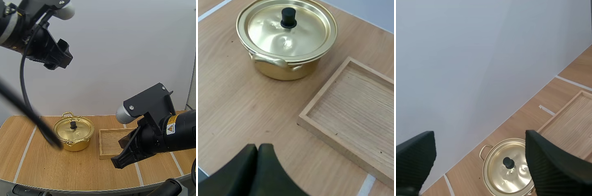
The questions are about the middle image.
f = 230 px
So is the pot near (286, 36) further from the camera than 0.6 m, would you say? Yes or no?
no

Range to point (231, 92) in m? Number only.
0.387

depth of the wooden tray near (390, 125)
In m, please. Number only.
0.367

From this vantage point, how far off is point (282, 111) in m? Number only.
0.375

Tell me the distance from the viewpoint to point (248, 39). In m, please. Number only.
0.357

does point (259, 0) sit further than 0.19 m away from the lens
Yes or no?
yes

